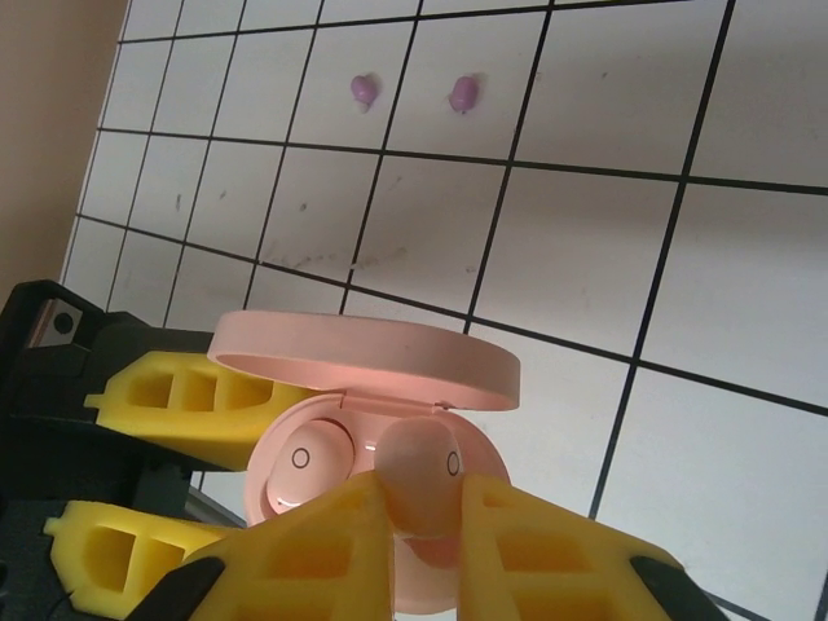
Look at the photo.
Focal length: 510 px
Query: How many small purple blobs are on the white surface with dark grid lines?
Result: Two
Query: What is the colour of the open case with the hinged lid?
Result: Light pink
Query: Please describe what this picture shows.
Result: The yellow fingers of a gripper hold a pink earbud at an open pink case, which has another earbud inside, above a white surface with dark grid lines.
Query: So how long's the small pink earbud at [417, 472]?
Result: 1.9 cm
Query: Let's figure out how wide the small pink earbud at [417, 472] is.
Result: 1.4 cm
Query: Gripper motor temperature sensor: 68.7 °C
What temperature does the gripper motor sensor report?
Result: The gripper motor sensor reports a temperature of 68.7 °C.
